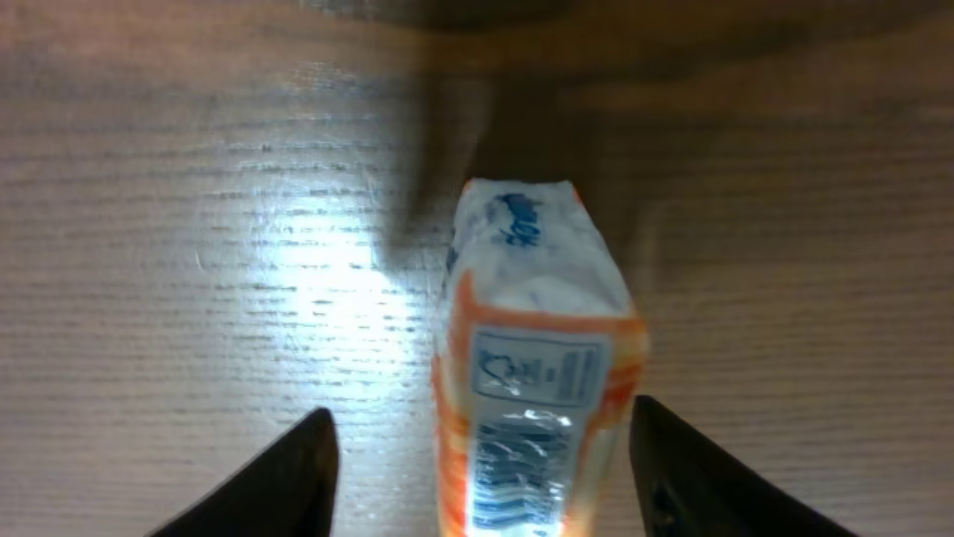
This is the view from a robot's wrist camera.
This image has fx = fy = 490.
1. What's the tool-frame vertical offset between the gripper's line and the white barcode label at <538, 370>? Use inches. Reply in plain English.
Nudge it 1.1 inches up.
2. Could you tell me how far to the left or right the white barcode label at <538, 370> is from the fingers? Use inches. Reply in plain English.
0.4 inches to the right, approximately.
